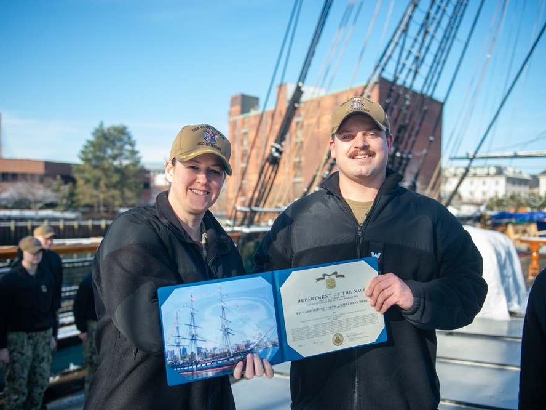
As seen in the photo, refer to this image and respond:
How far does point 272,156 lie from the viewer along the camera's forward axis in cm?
784

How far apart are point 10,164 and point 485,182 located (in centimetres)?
7656

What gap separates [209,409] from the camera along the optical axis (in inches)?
65.9

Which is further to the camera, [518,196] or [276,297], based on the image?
[518,196]

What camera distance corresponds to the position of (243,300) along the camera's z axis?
1.67 m

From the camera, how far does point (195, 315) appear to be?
1.57m

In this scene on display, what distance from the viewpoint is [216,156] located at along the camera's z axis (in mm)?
1807

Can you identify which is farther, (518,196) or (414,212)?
(518,196)

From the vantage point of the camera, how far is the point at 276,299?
1734 mm

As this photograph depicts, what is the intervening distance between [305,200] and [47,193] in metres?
50.6

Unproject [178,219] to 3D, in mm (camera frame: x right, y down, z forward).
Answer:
(-420, 64, 1799)

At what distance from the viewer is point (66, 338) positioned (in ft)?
23.8

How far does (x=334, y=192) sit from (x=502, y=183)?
89.4m

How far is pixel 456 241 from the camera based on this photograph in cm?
191

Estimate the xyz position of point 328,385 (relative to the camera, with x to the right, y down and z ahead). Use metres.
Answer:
(0.25, 0.82, 1.87)

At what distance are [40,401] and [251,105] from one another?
153ft

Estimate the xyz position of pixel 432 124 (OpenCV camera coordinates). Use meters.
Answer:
(15.80, -8.02, 41.21)

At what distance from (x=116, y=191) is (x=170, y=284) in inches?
1996

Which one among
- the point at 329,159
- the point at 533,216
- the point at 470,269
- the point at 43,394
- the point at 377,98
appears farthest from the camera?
the point at 377,98

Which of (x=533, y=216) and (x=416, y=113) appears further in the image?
(x=533, y=216)

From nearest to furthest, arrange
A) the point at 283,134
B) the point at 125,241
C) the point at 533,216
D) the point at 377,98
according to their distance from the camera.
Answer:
the point at 125,241 → the point at 283,134 → the point at 533,216 → the point at 377,98

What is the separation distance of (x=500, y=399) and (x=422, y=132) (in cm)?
4003

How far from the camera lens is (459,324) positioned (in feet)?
5.92
